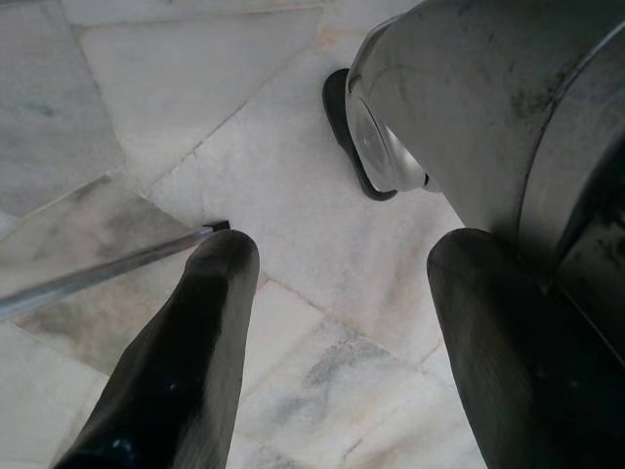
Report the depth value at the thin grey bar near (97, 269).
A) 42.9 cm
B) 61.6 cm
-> A)
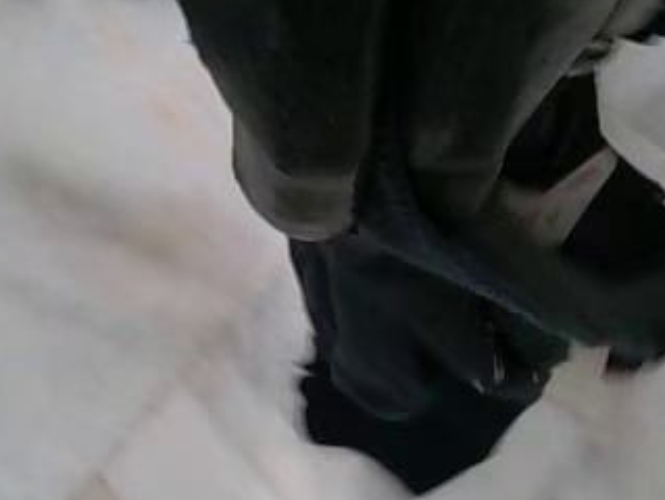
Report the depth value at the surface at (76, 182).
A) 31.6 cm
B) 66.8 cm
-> B)
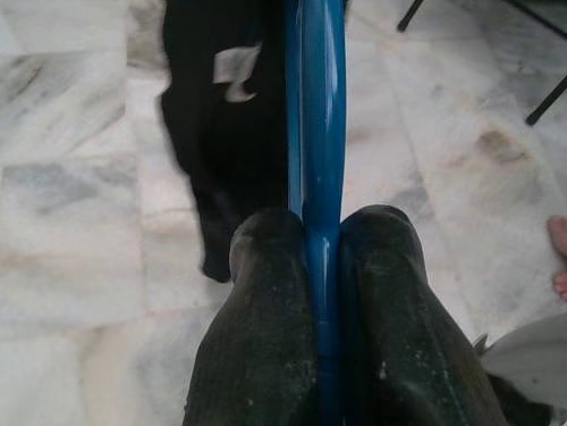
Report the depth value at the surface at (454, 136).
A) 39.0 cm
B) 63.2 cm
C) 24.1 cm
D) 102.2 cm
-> D)
